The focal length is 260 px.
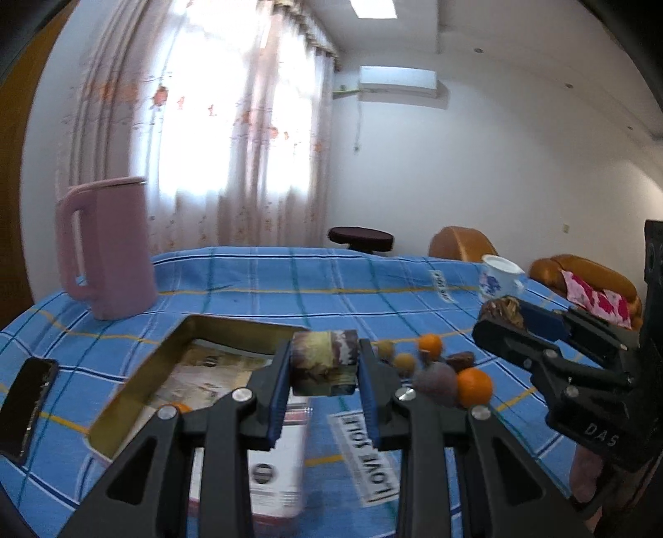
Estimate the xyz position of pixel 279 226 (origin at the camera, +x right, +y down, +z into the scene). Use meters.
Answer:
(-0.346, -0.440, 1.919)

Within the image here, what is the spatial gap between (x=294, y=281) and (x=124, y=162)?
861 millimetres

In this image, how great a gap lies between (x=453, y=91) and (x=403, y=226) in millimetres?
1672

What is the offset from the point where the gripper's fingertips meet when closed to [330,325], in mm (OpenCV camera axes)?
(9, 26, 227)

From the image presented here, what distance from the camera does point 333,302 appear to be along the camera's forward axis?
430 mm

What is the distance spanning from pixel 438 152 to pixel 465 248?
4.644 ft

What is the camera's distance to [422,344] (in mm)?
294

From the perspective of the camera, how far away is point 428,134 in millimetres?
2103

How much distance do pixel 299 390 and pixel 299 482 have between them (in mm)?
98

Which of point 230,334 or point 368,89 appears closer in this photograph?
point 230,334

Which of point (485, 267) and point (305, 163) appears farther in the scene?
point (305, 163)

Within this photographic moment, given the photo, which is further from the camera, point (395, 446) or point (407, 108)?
point (407, 108)

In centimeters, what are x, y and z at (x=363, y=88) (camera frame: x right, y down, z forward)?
(42.4, -208.2, 209.3)

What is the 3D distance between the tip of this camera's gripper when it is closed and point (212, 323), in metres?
0.185

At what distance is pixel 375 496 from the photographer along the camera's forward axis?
12.9cm

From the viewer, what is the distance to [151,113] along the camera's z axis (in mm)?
686

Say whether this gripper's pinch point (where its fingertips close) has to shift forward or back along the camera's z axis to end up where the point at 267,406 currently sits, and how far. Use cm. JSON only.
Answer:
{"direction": "back", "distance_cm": 5.7}

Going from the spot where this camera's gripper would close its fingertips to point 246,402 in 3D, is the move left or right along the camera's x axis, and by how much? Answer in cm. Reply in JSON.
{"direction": "left", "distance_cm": 2.5}

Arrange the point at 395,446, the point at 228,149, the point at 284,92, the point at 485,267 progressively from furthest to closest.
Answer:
the point at 284,92 > the point at 228,149 > the point at 485,267 > the point at 395,446

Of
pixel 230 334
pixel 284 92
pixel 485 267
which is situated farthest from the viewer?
pixel 284 92

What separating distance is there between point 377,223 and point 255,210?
56.65 inches

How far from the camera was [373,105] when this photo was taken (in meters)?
2.173

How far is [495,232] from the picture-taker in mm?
2164

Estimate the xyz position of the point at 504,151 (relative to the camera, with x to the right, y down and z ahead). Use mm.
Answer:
(1877, -1368, 1867)

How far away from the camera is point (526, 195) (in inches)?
75.80

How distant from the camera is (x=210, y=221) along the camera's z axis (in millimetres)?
1234

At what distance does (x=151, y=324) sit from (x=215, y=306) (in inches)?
4.34
